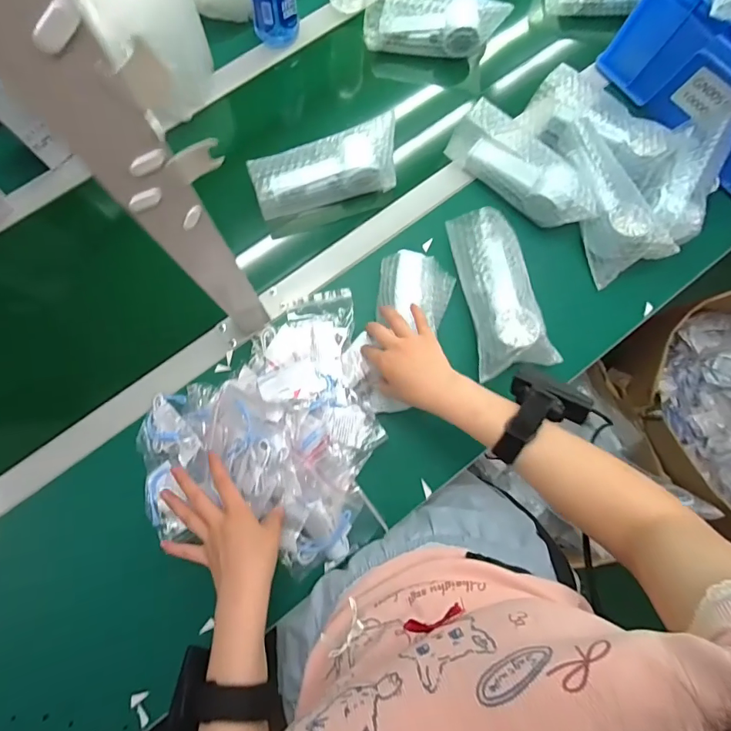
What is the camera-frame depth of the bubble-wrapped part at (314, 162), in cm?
61.1
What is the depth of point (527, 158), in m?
0.565
